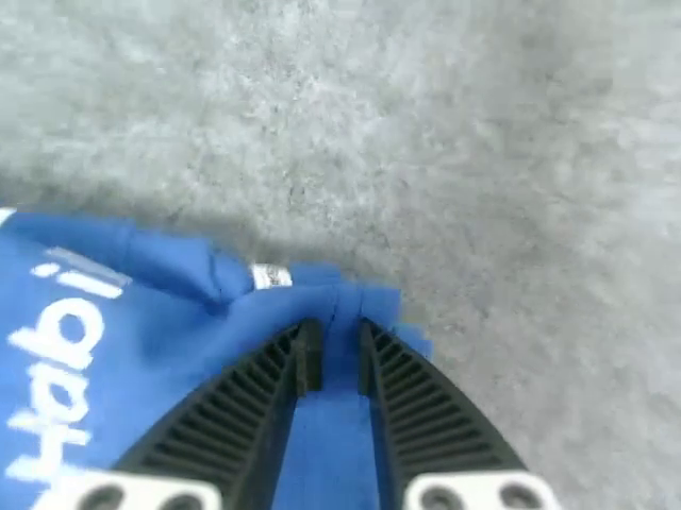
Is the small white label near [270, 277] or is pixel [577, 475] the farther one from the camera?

pixel [577, 475]

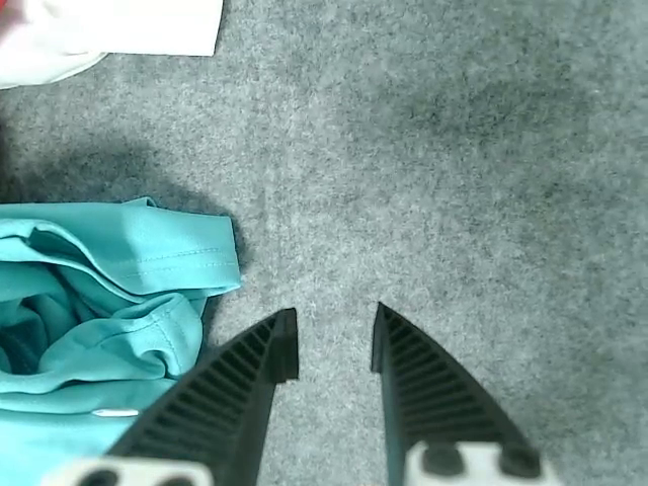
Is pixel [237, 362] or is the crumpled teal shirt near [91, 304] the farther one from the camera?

crumpled teal shirt near [91, 304]

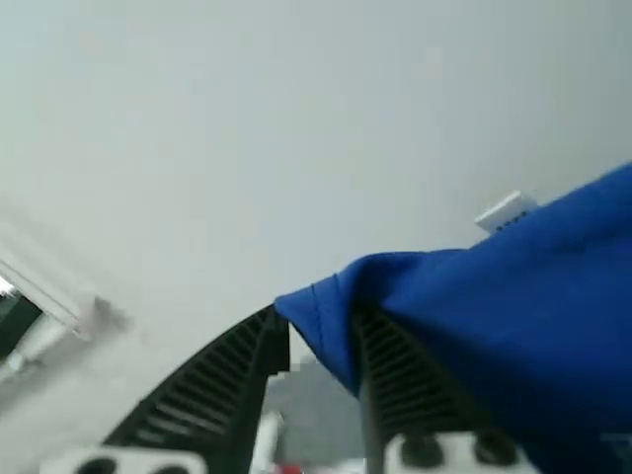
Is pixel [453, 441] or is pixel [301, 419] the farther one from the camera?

pixel [301, 419]

